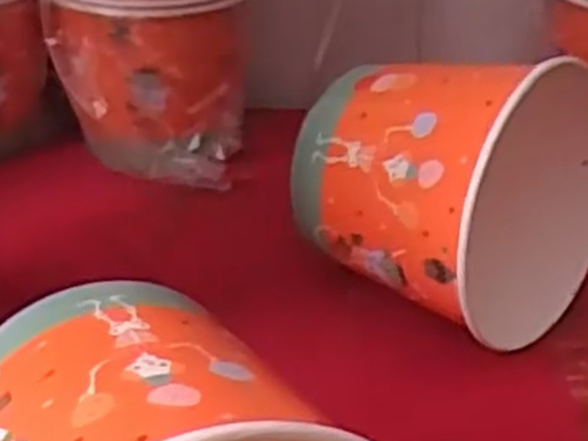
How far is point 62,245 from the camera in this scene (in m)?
0.655

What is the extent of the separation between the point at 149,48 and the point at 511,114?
307 mm

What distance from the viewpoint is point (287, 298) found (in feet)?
1.973

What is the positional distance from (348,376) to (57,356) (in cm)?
24.0

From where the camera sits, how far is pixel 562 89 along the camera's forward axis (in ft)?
1.692

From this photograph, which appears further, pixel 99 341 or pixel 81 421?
pixel 99 341

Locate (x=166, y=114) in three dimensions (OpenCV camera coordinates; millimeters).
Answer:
(-100, -83, 731)

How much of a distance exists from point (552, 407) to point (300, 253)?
20.4cm

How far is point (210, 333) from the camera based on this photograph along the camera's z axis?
34.1 centimetres

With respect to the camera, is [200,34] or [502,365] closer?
[502,365]

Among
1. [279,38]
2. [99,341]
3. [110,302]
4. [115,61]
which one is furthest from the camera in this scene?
[279,38]

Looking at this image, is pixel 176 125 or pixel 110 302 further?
pixel 176 125

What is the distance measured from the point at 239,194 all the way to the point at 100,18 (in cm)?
16.6

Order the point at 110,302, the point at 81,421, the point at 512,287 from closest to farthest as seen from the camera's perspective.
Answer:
the point at 81,421 < the point at 110,302 < the point at 512,287

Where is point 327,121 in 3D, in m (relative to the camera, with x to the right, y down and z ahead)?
(0.020, -0.059, 0.558)

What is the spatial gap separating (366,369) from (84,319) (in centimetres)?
23.3

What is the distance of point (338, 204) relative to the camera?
0.547m

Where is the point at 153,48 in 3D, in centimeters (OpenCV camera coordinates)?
(-10.4, -12.7, 68.5)

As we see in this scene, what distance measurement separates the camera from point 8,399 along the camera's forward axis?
0.315 m

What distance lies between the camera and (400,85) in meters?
0.545

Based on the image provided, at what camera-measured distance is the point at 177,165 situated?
2.327ft

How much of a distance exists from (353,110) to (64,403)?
304 mm

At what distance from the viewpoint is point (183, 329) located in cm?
33.9
